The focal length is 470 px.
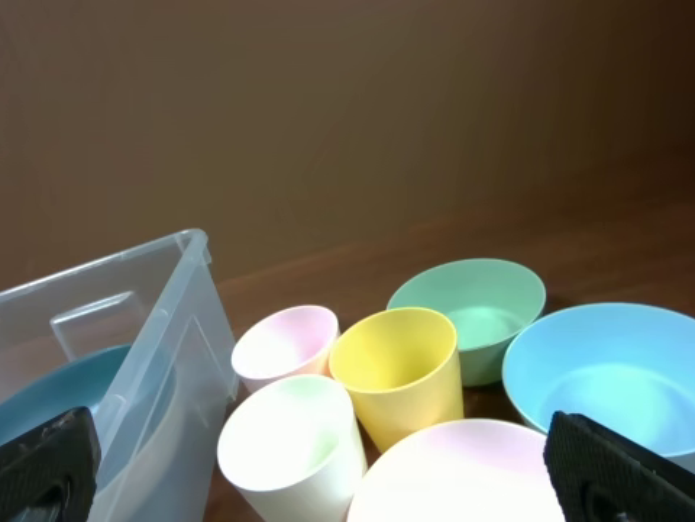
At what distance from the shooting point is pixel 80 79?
522mm

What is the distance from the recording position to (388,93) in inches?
21.62

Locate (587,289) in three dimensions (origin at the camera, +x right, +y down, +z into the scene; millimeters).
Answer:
(204, 24, 405)

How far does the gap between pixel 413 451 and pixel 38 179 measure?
0.565 meters

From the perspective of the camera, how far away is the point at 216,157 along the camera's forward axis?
0.573 m

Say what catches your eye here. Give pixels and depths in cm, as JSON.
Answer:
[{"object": "white bowl", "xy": [456, 479], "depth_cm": 25.8}]

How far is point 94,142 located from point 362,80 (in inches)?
12.98

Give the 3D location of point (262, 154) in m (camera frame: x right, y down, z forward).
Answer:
(-0.104, -0.131, 0.574)

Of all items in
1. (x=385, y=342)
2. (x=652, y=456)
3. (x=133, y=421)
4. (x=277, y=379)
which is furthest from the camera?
(x=385, y=342)

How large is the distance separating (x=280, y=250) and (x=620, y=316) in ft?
1.403

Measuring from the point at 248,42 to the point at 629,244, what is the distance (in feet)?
1.447

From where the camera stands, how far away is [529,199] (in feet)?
1.919

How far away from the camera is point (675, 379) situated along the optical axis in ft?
0.956

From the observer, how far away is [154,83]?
0.528 metres

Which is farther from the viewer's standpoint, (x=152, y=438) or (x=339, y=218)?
(x=339, y=218)

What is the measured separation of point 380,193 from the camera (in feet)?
1.990

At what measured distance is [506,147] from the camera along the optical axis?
0.586m

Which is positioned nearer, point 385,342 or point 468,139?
point 385,342
